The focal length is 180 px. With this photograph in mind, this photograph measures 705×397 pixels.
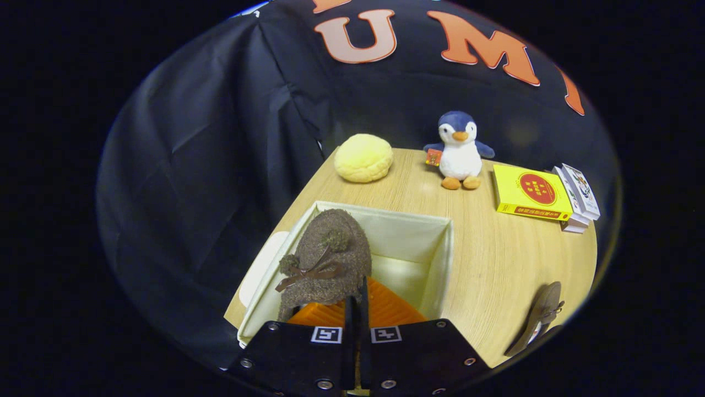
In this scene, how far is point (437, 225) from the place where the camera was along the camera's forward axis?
0.653 feet

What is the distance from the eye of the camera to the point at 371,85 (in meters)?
0.542

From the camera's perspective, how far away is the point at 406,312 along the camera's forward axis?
8.4 cm

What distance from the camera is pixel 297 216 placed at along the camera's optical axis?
47.3 cm

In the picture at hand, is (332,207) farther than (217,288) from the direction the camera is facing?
No

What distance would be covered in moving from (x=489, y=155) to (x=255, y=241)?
0.983m

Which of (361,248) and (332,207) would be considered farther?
(332,207)

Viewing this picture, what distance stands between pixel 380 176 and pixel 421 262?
287 mm

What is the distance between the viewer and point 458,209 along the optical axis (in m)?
0.395

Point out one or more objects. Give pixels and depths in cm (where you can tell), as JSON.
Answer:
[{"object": "penguin toy", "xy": [459, 151], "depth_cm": 38.3}, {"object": "yellow round plush", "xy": [363, 158], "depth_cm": 44.2}, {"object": "box lid", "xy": [259, 270], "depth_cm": 34.5}, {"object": "brown fuzzy shoe", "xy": [330, 259], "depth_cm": 12.4}, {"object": "open cream storage box", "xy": [440, 259]}, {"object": "yellow book", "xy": [529, 193]}]

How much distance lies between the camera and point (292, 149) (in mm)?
797

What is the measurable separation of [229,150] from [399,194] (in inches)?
26.53

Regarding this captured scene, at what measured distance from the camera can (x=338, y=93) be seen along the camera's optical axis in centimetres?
63.2

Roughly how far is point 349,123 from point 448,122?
0.526 metres

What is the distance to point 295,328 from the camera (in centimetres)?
6.1

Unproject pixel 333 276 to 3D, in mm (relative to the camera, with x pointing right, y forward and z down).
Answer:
(-17, 113, 55)

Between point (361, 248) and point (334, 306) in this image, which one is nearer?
point (334, 306)

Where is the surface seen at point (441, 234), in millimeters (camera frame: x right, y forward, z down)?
(105, 210, 41)
